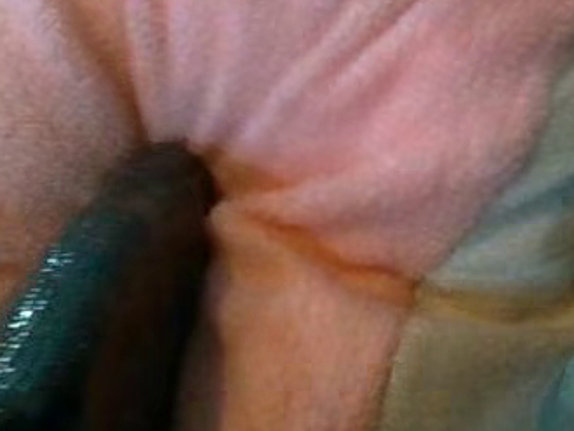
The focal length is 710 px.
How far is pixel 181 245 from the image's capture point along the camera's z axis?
0.291 ft

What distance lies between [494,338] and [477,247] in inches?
0.52

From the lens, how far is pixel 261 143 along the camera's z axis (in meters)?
0.092

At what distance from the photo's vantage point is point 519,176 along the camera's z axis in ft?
0.250

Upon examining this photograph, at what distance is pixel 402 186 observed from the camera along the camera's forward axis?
0.080 meters

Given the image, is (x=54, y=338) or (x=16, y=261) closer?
(x=54, y=338)

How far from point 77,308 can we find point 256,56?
1.46 inches

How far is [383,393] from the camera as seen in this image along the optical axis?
0.274 ft

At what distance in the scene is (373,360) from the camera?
0.274 feet

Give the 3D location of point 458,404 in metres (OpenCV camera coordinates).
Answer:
(0.021, 0.023, 0.089)

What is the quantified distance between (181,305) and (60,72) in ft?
0.110

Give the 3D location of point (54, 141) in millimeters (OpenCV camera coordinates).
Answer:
(-30, -10, 93)

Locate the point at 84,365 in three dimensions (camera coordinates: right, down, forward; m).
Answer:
(-0.018, 0.013, 0.066)

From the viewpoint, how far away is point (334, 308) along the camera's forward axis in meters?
0.086

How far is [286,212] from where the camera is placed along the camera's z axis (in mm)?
91

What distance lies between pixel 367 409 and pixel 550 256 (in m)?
0.028

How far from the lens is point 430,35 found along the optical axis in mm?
74

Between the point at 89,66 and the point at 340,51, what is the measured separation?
0.034m

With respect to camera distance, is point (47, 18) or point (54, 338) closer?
point (54, 338)
